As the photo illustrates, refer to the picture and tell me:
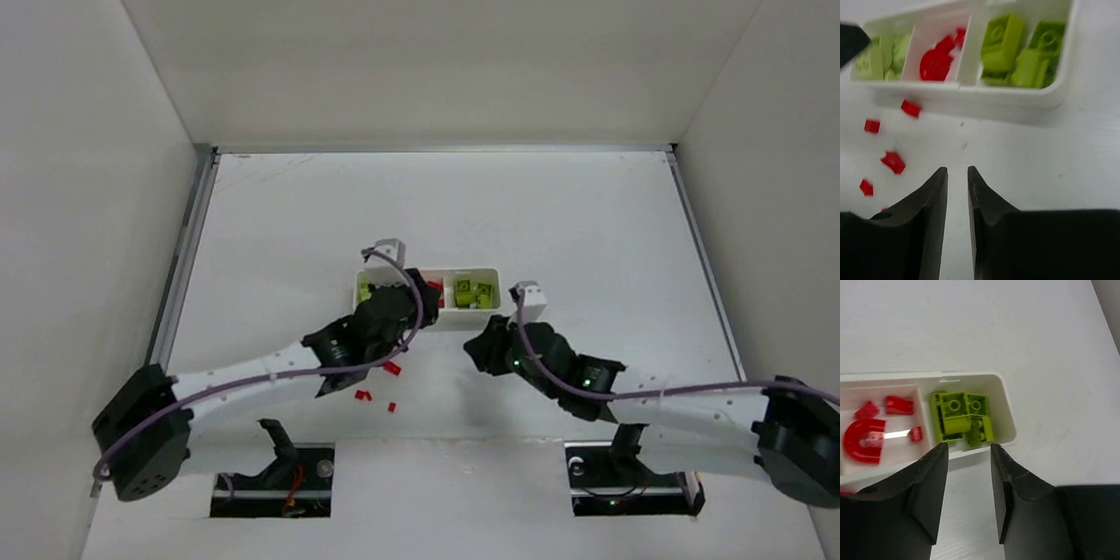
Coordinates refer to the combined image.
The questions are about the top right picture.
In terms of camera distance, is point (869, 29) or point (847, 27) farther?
point (869, 29)

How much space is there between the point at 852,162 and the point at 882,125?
0.092 meters

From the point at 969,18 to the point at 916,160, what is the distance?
0.183 metres

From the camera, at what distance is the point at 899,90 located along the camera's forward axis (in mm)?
275

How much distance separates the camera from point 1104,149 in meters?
0.199

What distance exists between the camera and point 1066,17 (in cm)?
21.1

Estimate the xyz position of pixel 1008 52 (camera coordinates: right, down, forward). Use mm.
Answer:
(25, -79, 210)

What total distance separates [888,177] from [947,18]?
0.732 ft

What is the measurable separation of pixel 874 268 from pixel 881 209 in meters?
0.316

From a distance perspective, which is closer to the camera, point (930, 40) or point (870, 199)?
point (930, 40)

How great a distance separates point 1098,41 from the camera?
215mm

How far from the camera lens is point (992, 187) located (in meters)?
0.243

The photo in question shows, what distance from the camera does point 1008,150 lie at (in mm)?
241

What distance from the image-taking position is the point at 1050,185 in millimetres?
215

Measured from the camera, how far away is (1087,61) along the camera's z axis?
0.218 m

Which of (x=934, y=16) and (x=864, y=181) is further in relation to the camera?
(x=864, y=181)

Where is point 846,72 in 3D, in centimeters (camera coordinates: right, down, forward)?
(-25.9, -13.1, 43.0)
